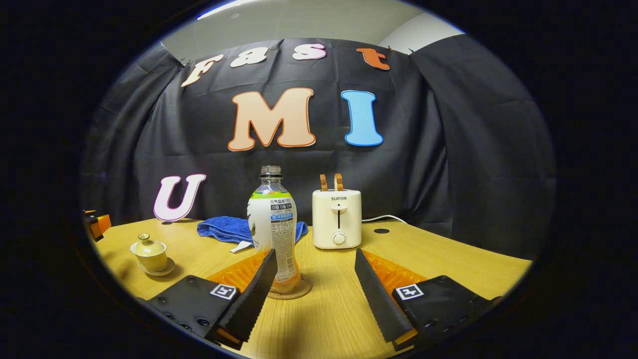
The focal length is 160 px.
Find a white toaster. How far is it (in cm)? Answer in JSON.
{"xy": [335, 203], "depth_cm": 38.3}
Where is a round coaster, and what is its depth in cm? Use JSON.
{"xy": [302, 288], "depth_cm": 21.2}
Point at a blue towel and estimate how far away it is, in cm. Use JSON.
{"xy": [229, 228], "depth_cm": 49.7}
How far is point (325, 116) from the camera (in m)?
0.70
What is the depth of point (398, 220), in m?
0.66
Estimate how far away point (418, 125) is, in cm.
70.8
